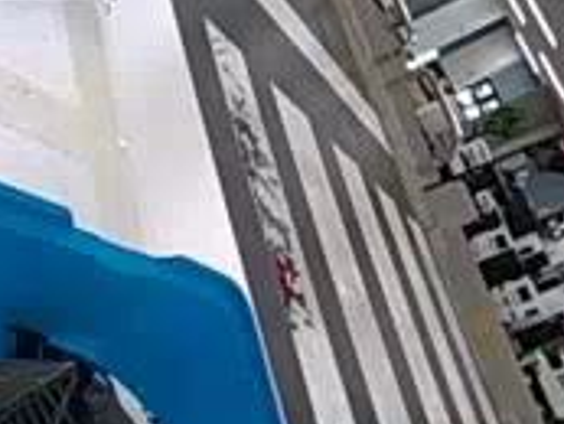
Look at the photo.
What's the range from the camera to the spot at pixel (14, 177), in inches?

~17.1 in

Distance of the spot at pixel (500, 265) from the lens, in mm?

~9346 mm

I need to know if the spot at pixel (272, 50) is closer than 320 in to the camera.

Yes

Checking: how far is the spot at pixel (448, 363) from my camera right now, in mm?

~5290 mm

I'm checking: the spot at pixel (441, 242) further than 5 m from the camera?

Yes

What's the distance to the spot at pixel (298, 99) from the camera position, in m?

~4.503 m

